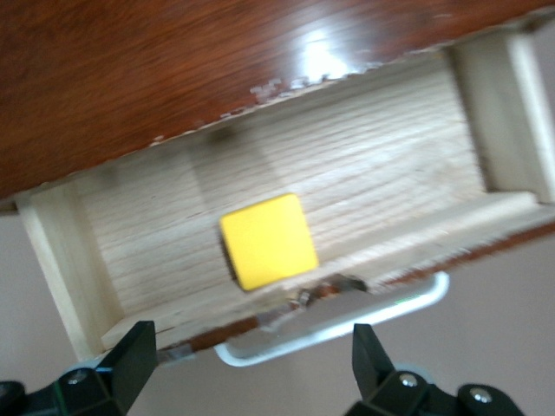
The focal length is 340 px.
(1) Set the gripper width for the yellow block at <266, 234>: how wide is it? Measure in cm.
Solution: Around 5 cm across.
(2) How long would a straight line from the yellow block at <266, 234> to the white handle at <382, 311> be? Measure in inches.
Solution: 4 in or so.
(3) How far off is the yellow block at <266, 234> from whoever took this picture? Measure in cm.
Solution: 20 cm.
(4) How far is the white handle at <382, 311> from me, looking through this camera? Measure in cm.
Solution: Around 23 cm.
